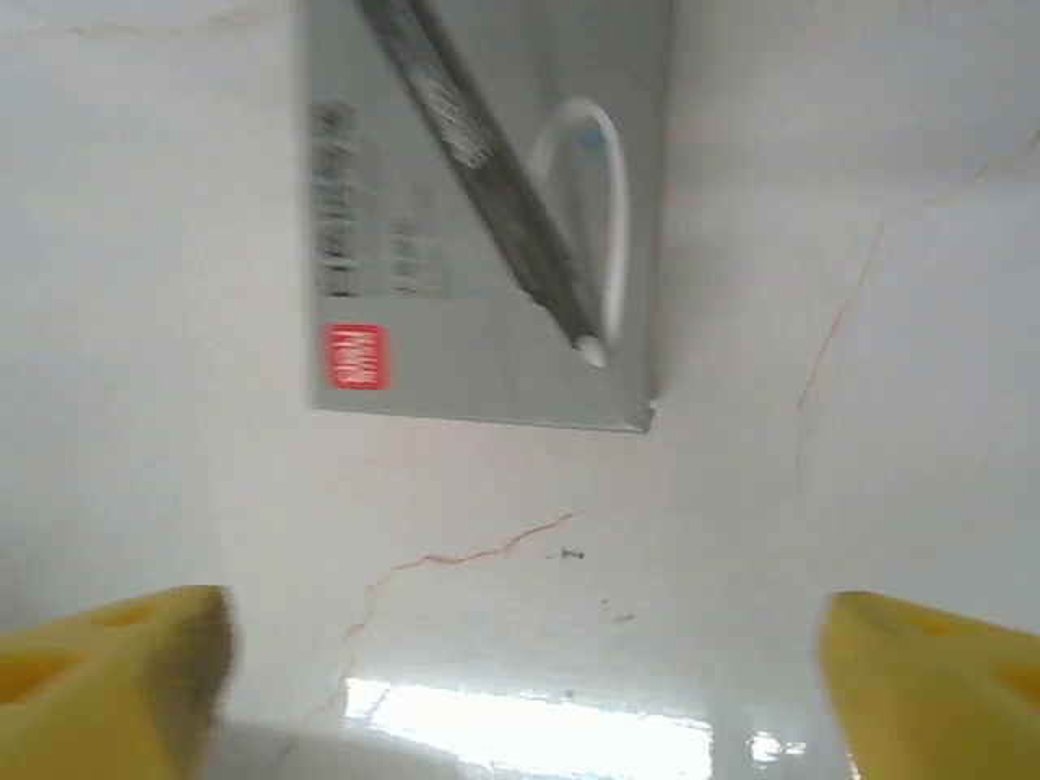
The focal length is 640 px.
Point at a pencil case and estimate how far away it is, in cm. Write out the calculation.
Location: (488, 212)
Opposite edges: (311, 215), (657, 215)
Span in the image = 657 - 311 = 346 px
Actual span ≈ 8.2 cm
Distance = focal length * actual span / span in the image = 640 * 8.2 / 346 = 15.2 cm
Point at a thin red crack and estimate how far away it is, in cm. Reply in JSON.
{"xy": [472, 556], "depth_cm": 19.4}
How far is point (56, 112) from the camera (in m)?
0.20
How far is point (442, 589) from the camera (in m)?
0.20
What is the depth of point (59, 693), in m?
0.06
